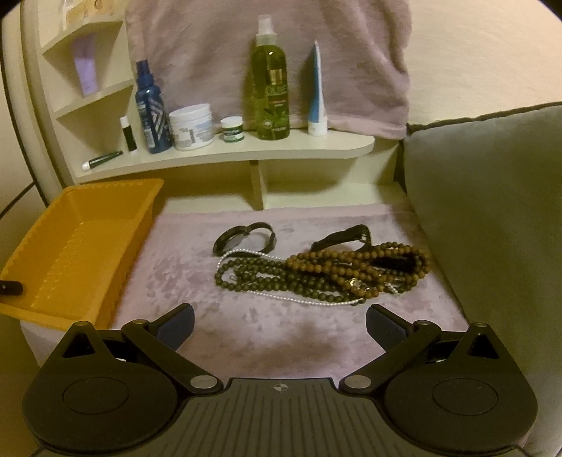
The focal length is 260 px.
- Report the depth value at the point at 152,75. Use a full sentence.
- The camera is separated from the point at 152,75 by 29.1 cm.
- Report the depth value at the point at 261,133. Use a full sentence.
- The camera is separated from the point at 261,133 by 34.2 cm.
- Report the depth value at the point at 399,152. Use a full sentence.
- The camera is separated from the point at 399,152 by 39.0 cm.
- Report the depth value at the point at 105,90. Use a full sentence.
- The camera is separated from the point at 105,90 by 26.9 cm.
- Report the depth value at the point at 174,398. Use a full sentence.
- The camera is separated from the point at 174,398 by 4.7 cm.
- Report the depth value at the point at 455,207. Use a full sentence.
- The camera is separated from the point at 455,207 by 24.1 cm.
